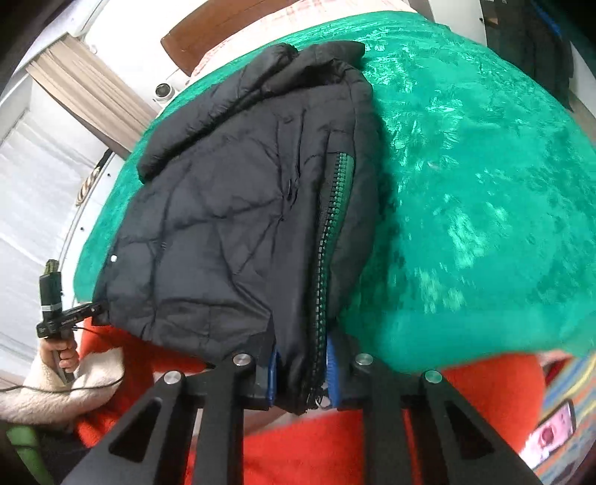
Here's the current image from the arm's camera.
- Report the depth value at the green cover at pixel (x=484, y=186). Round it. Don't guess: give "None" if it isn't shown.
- 13cm, roughly.
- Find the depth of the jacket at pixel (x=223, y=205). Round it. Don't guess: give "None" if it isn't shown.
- 19cm.
